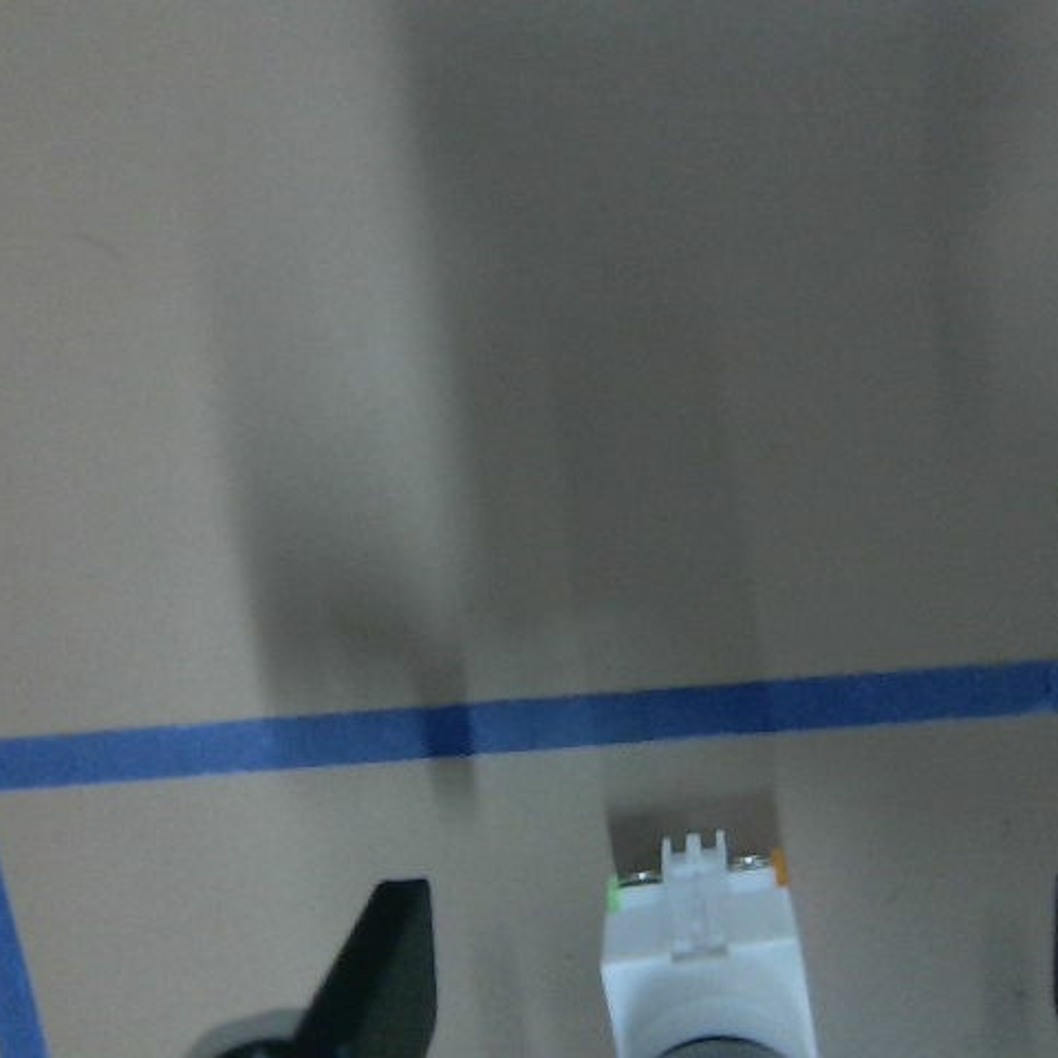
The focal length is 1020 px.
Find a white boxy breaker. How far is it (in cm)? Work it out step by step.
Location: (702, 953)
Edges: (603, 968), (797, 938)
Apparent size = sqrt((797 - 603)^2 + (968 - 938)^2) = 196 px
True size: about 3.1 cm
Distance from the camera = focal length * true size / apparent size = 1020 * 3.1 / 196 = 16.1 cm
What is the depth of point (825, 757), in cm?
18.1
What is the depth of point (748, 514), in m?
0.173
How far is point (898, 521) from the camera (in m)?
0.173
